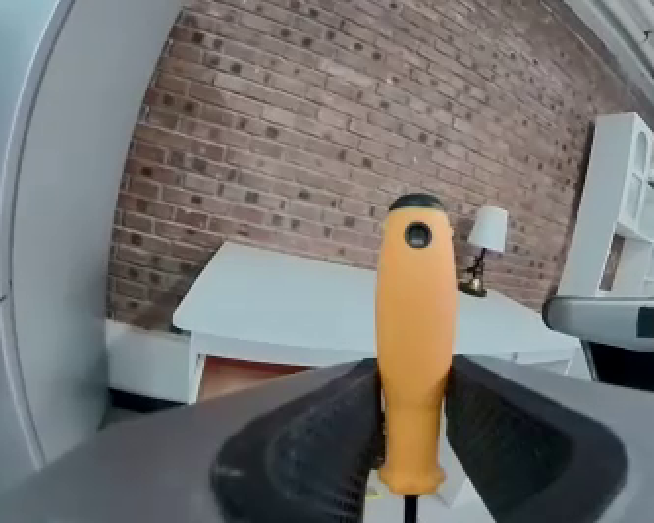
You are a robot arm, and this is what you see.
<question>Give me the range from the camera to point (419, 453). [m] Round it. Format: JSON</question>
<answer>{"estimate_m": 0.10}</answer>
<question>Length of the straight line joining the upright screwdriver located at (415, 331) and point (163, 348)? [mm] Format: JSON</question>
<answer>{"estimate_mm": 1254}</answer>
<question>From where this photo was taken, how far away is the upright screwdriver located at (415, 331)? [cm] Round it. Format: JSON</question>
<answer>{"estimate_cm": 9}</answer>
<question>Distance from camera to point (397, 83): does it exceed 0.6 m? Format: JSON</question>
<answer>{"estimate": true}</answer>
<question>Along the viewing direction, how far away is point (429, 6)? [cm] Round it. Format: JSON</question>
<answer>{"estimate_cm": 93}</answer>
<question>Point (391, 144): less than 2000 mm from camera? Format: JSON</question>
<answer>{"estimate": true}</answer>
